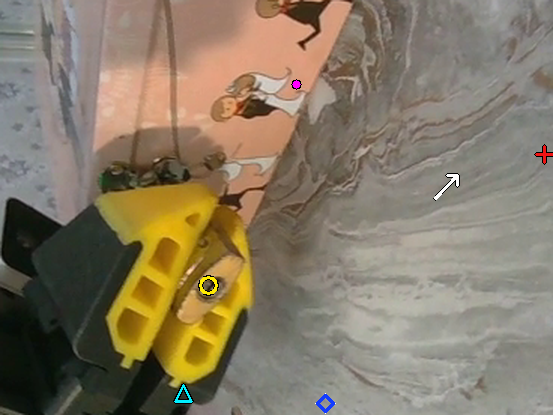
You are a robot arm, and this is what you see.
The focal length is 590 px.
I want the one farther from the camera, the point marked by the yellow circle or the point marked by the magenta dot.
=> the point marked by the magenta dot
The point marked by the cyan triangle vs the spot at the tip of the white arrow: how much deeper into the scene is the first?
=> 2.7 cm
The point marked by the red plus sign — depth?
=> 14.5 cm
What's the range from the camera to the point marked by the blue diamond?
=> 25.2 cm
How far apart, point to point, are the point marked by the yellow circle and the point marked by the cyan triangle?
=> 4.1 cm
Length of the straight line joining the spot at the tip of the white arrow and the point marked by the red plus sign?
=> 3.0 cm
